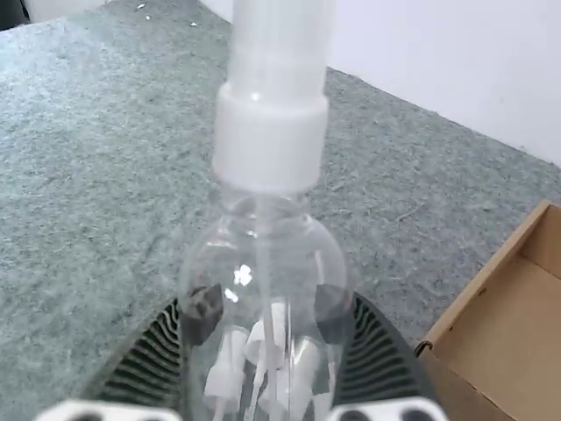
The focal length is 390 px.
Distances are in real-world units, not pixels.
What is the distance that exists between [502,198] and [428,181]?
0.079 metres

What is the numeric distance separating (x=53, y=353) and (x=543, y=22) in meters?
0.523

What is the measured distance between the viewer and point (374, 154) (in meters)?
0.419

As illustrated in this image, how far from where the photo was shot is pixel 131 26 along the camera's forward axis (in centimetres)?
56.1

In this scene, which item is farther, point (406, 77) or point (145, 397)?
point (406, 77)

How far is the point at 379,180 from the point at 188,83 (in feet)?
0.839

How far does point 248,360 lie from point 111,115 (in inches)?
14.83

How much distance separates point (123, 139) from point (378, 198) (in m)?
0.252

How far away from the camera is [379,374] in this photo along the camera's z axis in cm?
9.0

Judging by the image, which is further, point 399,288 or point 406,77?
point 406,77

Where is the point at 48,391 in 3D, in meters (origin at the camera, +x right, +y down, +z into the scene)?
(-0.139, 0.105, 0.229)

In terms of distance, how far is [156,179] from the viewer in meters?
0.350

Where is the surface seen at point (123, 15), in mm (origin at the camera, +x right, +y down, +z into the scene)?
(-242, -288, 582)

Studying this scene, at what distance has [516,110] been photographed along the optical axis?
46.4cm

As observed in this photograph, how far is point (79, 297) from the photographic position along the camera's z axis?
0.885 ft

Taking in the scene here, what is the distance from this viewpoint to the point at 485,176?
0.425 metres

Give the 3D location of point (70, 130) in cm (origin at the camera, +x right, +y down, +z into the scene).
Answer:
(-21.1, -7.9, 38.4)

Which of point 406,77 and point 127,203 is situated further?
point 406,77

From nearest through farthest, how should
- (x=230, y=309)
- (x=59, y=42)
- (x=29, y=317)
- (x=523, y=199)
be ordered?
(x=230, y=309) < (x=29, y=317) < (x=523, y=199) < (x=59, y=42)

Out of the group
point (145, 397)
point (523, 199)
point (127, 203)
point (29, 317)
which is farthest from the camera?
point (523, 199)

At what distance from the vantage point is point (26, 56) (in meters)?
0.476

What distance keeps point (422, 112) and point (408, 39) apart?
0.312 ft

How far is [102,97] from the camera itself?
0.429m
